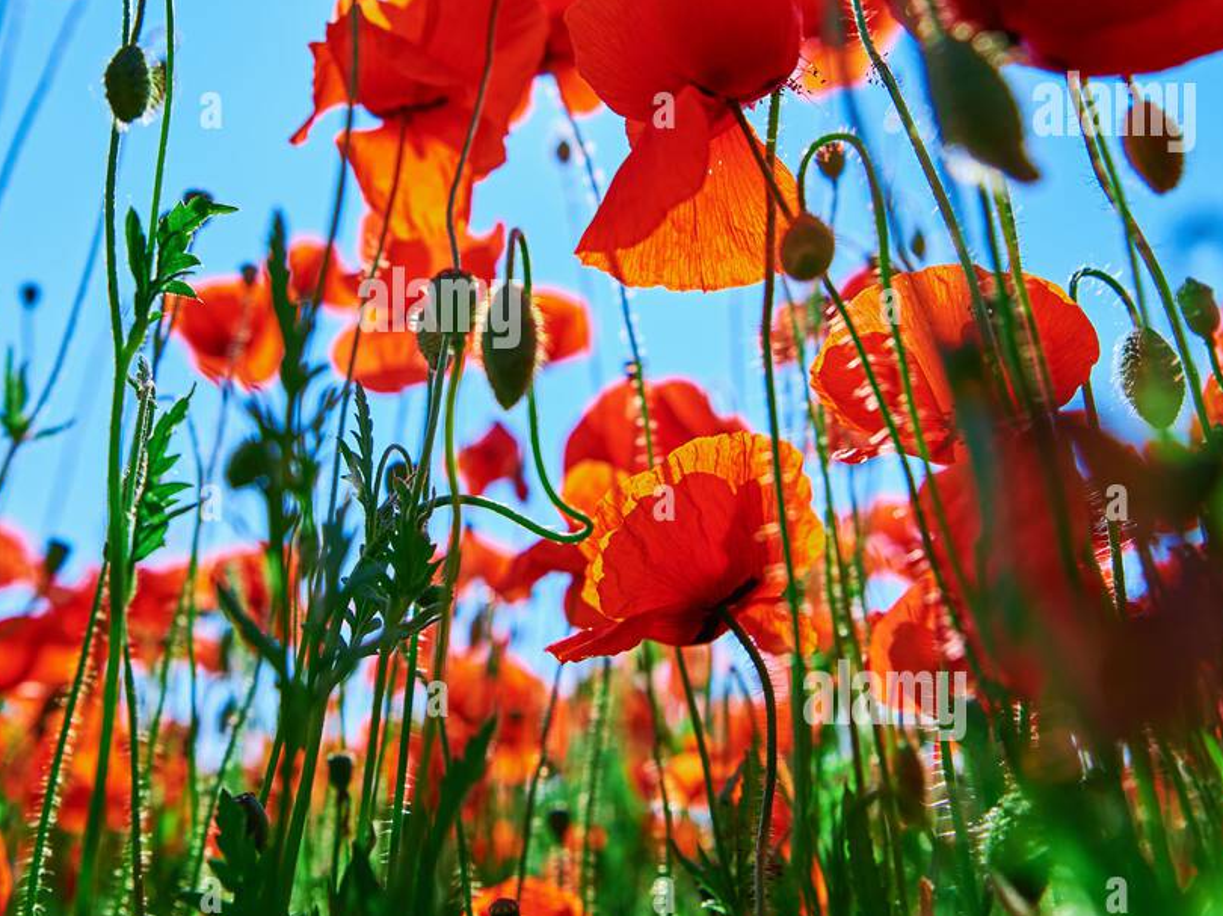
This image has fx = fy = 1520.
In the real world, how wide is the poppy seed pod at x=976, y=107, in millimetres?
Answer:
around 9 mm
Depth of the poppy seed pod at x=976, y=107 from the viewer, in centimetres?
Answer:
around 17.1 cm
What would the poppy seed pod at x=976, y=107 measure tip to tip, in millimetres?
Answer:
around 19 mm
